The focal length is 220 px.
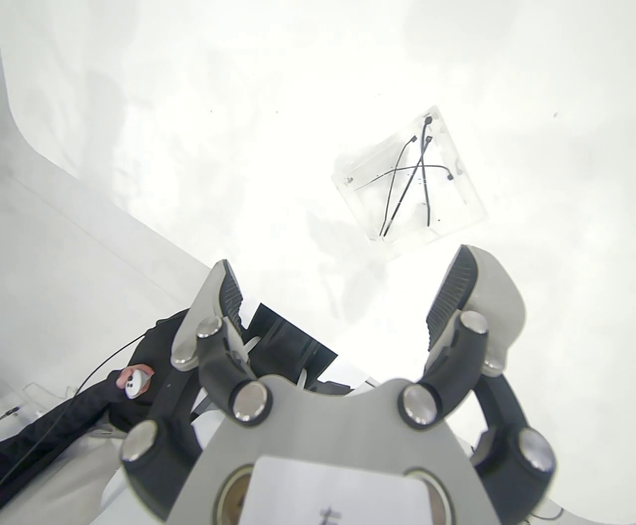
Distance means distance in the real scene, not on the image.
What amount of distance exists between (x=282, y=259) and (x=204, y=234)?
115 mm

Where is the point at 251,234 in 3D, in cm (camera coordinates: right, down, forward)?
(-10.9, -1.4, 27.9)

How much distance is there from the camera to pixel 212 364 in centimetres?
7.0

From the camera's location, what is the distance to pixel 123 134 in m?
0.274

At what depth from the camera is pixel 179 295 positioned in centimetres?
133.7

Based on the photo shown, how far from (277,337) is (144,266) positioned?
3.748 ft

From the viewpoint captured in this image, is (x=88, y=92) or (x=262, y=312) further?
(x=262, y=312)

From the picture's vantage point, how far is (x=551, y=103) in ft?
0.548

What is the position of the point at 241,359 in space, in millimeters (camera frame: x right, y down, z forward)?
(-32, 39, 75)

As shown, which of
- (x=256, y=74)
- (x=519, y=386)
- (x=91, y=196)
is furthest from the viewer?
(x=91, y=196)

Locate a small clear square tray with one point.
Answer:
[461, 208]

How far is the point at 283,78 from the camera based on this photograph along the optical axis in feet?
0.684

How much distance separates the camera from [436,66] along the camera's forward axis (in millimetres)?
177

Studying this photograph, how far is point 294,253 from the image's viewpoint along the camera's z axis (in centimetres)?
27.4

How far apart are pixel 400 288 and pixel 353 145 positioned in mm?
160

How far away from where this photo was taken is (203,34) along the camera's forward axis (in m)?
0.214

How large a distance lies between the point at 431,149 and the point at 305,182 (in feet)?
0.414

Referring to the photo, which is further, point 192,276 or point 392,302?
point 192,276
